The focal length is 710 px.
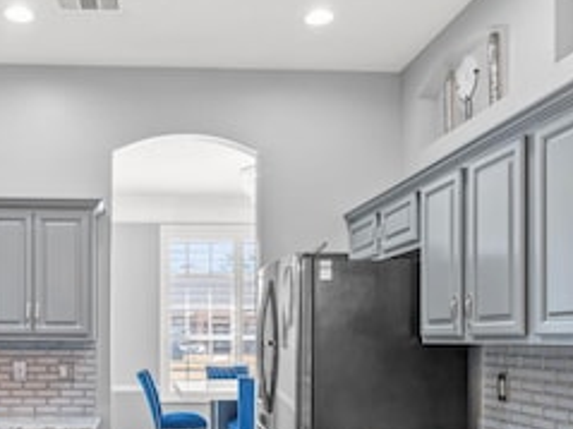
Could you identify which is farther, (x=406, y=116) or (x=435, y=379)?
(x=406, y=116)

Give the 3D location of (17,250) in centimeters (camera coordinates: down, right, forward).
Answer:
(19, -144, 365)

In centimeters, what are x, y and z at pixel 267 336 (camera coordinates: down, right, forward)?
(63, -11, 365)

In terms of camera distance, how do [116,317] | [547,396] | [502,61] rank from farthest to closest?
1. [116,317]
2. [502,61]
3. [547,396]

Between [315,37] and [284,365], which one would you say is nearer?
[284,365]

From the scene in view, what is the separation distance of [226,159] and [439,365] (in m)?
3.40

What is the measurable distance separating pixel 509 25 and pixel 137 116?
1.99m

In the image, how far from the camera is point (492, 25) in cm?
357

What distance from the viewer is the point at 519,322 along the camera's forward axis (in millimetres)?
2490

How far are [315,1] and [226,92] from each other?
3.05 feet

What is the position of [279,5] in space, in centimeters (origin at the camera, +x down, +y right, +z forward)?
(-98, -7, 366)

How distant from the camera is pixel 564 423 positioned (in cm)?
276

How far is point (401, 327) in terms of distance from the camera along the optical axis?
331 cm

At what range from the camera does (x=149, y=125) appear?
425cm

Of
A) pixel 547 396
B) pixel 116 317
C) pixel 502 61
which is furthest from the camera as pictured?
pixel 116 317

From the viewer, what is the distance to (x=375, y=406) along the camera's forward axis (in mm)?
3204

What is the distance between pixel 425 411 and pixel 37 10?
2.64m

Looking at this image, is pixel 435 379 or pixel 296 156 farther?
pixel 296 156

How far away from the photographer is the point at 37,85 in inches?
162

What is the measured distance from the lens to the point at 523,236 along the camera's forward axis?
2520 millimetres

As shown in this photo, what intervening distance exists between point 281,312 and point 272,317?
17 centimetres

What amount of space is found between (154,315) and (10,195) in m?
3.72

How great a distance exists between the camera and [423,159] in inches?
167
